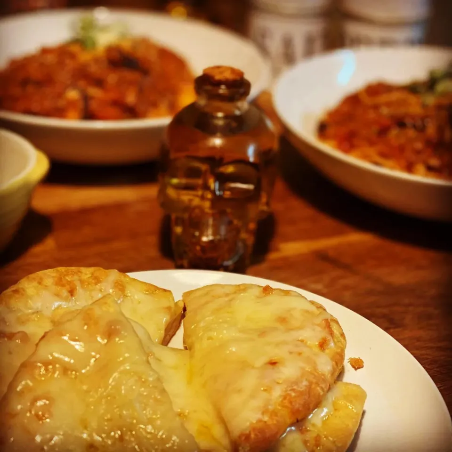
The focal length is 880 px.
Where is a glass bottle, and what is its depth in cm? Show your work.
Pixel: (217, 173)
Opposite edges: (210, 268), (225, 67)
Size in the image = sqrt((225 - 210)**2 + (268 - 67)**2) = 202 px
Actual size ~ 10.4 cm
Depth = focal length * actual size / size in the image = 880 * 10.4 / 202 = 45.3 cm
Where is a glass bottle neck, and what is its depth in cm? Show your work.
Pixel: (221, 106)
Opposite edges: (196, 102), (247, 109)
Size in the image = sqrt((247 - 196)**2 + (109 - 102)**2) = 51 px
Actual size ~ 2.6 cm
Depth = focal length * actual size / size in the image = 880 * 2.6 / 51 = 44.9 cm
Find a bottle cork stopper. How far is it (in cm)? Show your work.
Pixel: (223, 74)
Opposite edges: (202, 73), (243, 75)
Size in the image = sqrt((243 - 202)**2 + (75 - 73)**2) = 41 px
Actual size ~ 2.0 cm
Depth = focal length * actual size / size in the image = 880 * 2.0 / 41 = 42.9 cm
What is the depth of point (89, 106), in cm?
59.1
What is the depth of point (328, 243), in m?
0.520
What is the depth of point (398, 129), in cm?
58.7
